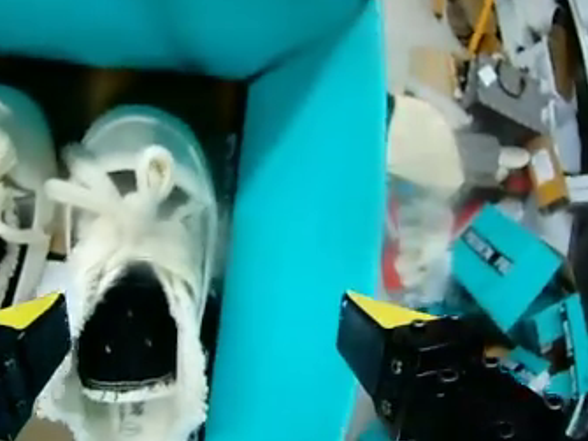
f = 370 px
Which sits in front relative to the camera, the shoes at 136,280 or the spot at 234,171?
Closer: the shoes at 136,280

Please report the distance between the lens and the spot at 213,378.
Looks like 24 cm.

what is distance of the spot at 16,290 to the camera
18 cm, roughly.

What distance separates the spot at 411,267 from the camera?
It's 125 cm away.

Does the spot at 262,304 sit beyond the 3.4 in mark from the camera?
Yes

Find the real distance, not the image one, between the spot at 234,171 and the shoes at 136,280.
approx 11 cm

